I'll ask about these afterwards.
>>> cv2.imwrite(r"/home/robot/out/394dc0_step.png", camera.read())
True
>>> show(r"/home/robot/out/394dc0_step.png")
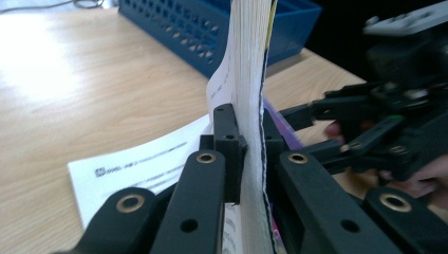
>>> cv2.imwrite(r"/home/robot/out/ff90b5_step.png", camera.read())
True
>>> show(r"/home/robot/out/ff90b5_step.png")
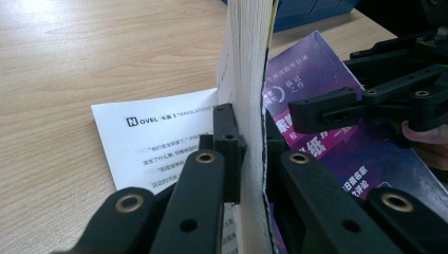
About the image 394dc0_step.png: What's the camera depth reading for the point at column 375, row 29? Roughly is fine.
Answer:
In camera coordinates, the point at column 375, row 29 has a depth of 17 cm.
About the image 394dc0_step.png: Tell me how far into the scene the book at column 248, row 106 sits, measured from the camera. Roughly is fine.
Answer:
The camera sees the book at column 248, row 106 at a depth of 9 cm.
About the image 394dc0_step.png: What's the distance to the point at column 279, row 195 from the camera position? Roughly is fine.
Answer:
The depth of the point at column 279, row 195 is 8 cm.
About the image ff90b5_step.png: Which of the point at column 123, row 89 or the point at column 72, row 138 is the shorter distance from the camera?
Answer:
For the point at column 123, row 89 versus the point at column 72, row 138, closer to the camera is the point at column 72, row 138.
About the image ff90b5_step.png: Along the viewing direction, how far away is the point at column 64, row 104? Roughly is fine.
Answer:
The point at column 64, row 104 lies at roughly 14 cm from the camera.
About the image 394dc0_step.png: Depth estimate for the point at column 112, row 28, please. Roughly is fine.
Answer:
The point at column 112, row 28 has a depth from the camera of 36 cm.
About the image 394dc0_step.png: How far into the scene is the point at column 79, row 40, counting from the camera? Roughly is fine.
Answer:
The point at column 79, row 40 appears at a camera distance of 32 cm.
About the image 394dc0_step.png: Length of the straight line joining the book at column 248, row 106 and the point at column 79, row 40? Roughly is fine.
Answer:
Between the book at column 248, row 106 and the point at column 79, row 40, the distance is 33 cm.
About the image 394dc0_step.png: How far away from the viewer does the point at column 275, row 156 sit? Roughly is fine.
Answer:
The z-distance from the camera to the point at column 275, row 156 is 8 cm.
